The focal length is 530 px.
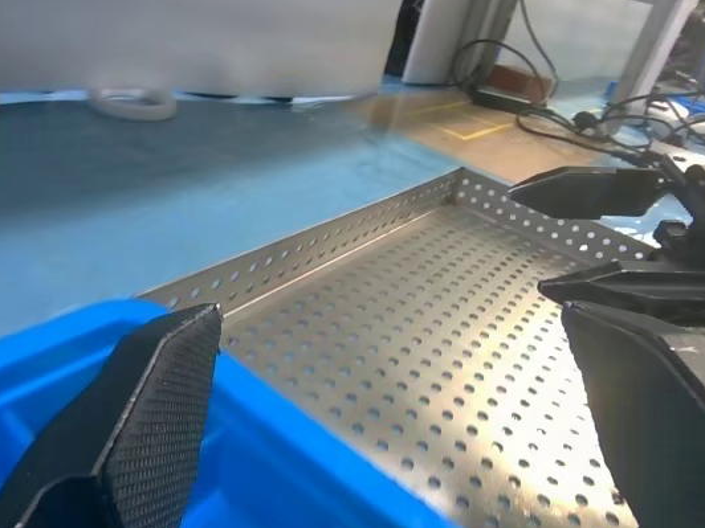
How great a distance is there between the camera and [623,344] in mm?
85

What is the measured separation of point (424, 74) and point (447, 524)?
1.076m

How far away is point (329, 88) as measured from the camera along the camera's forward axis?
83.5 cm

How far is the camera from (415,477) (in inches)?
9.54

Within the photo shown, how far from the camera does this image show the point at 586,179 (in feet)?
0.948

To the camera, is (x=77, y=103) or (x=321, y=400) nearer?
(x=321, y=400)

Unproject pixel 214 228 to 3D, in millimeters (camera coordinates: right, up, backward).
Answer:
(-110, 28, -408)

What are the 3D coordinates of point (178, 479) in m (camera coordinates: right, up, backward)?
(-0.027, -0.033, -0.077)

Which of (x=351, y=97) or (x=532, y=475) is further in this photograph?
(x=351, y=97)

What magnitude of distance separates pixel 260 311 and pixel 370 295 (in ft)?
0.276

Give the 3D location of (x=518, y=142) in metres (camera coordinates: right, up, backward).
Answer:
(0.281, 0.206, -0.888)

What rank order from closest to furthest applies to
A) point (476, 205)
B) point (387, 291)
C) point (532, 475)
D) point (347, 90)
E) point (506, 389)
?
point (532, 475) < point (506, 389) < point (387, 291) < point (476, 205) < point (347, 90)

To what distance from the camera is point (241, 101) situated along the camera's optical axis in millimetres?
731

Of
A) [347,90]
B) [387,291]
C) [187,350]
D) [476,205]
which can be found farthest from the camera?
[347,90]

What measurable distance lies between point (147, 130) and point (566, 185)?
1.458 feet

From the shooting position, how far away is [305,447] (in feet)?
0.575

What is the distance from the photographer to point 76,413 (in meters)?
0.067

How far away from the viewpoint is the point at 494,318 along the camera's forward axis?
1.260 ft

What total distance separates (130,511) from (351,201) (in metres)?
0.463

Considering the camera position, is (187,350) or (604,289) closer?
(187,350)

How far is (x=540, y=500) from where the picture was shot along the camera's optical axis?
9.78 inches

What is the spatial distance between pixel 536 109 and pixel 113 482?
1149 mm

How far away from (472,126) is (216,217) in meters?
0.611
